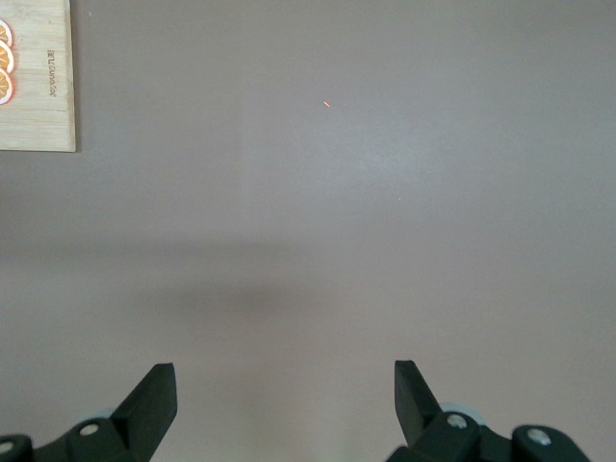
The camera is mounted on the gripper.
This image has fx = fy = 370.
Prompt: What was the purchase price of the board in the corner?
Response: The photo cannot show that.

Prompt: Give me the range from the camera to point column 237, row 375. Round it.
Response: 65 centimeters

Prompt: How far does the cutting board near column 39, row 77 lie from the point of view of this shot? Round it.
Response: 57 centimeters

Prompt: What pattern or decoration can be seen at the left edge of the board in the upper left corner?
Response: It shows a column of round, orange citrus-like slices with pale rims.

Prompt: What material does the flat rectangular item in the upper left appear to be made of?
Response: Light-coloured wood.

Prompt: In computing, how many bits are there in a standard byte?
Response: Eight bits.

